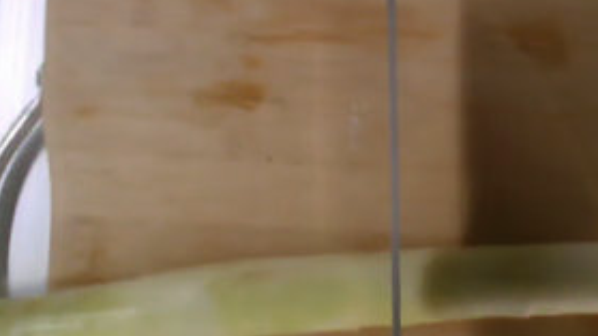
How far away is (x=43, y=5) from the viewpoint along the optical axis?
0.331 m

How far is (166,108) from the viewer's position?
31.2cm

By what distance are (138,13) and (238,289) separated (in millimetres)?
92

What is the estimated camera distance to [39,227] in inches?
13.19

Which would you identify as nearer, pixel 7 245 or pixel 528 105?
pixel 528 105

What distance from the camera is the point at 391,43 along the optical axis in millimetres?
290

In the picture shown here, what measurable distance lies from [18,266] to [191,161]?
72 mm

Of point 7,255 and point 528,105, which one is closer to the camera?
point 528,105

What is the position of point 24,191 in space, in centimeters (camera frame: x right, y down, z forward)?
(-9.0, 0.7, 33.5)

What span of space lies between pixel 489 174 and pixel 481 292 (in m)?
0.037

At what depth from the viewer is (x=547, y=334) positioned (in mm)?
302

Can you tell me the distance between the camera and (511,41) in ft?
0.974

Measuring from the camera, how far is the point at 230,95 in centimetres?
30.9

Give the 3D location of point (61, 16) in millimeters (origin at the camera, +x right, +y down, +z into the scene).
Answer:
(-74, -48, 314)

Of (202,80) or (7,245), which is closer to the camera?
(202,80)

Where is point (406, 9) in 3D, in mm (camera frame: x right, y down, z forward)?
(33, -50, 300)

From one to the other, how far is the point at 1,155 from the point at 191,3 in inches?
3.31

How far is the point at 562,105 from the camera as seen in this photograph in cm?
29.6

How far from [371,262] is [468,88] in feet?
0.204

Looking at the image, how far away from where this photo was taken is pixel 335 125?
0.305 metres

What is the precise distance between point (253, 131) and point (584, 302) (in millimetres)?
115
